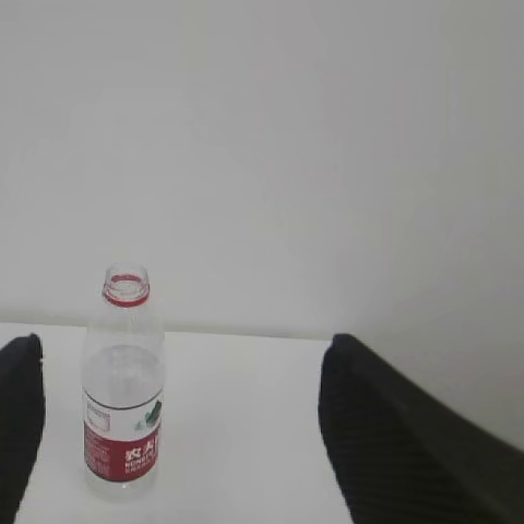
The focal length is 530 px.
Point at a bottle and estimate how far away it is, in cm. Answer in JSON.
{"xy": [124, 382], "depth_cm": 37.9}
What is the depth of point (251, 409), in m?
0.547
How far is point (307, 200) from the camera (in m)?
0.562
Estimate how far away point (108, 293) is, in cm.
35.9
